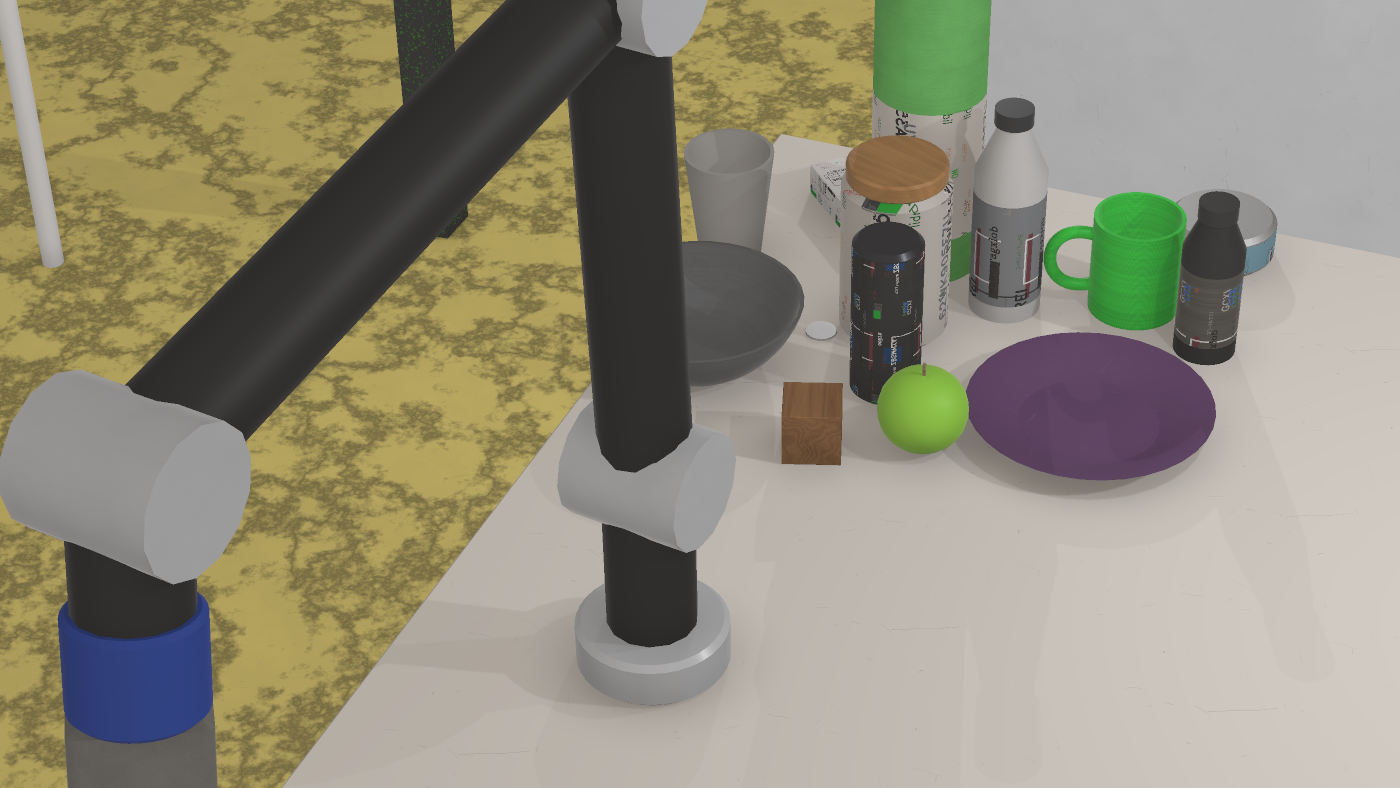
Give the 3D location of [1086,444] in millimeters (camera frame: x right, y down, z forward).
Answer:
(281, 37, 2028)

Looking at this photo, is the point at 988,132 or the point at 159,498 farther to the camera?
the point at 988,132

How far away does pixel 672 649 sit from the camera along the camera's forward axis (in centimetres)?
180.9

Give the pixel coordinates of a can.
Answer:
[885, 305]

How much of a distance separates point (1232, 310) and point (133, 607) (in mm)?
1047

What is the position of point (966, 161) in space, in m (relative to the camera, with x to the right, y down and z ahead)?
(0.206, -0.179, 2.149)

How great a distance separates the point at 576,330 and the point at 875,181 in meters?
1.52

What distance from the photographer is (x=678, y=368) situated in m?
1.69

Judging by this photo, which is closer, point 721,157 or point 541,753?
point 541,753

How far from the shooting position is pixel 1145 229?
2173mm

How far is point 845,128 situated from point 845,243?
1860 mm

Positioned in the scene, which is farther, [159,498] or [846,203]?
[846,203]

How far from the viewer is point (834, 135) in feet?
12.87

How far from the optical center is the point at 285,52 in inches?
163.10

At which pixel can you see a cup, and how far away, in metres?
(729, 185), 2.175 metres

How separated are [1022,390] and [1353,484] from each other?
25.2 cm

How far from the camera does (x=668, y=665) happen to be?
179.7 centimetres

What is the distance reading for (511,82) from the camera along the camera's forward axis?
144.2cm

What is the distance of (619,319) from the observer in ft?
5.42
